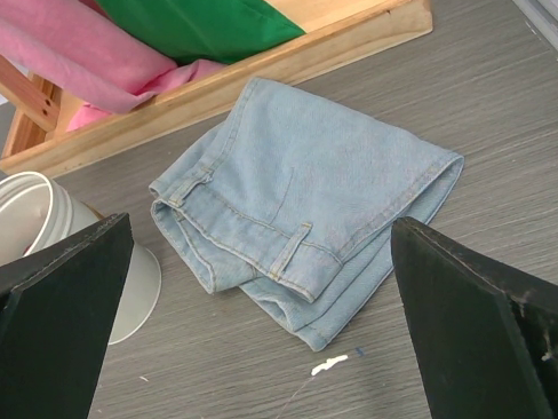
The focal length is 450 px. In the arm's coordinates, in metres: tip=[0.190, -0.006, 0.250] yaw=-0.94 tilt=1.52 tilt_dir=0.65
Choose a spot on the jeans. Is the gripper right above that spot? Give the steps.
Jeans: at (278, 206)
Going straight down, the gripper lands at: (384, 378)
Offset right in the picture ~ -0.074 m
Offset up in the picture ~ 0.154 m
Picture right, in the arm's axes = (cos(yaw), sin(yaw)) = (cos(-0.94), sin(-0.94)) = (0.590, -0.808)
Picture up, in the arm's axes = (-sin(yaw), cos(yaw)) = (0.808, 0.590)
Move = offset right * picture right + offset up * picture up = -0.074 * (0.590, -0.808) + 0.154 * (0.808, 0.590) = (0.081, 0.151) m
Goal = tip + move = (0.190, -0.006) + (0.081, 0.151) = (0.271, 0.145) m
Distance to move = sqrt(0.081**2 + 0.151**2) = 0.171 m
Lined up (within 0.02 m)? 0.171 >= 0.02, so no
